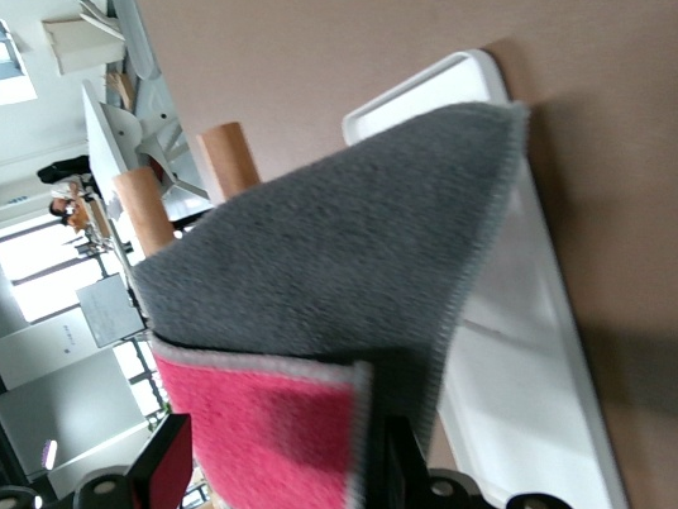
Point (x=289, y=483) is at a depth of sixteen centimetres.
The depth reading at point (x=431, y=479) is twelve centimetres.
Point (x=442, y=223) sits fourteen centimetres from the camera.
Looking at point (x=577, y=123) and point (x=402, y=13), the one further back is point (x=402, y=13).
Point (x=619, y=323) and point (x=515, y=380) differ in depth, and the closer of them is point (x=619, y=323).
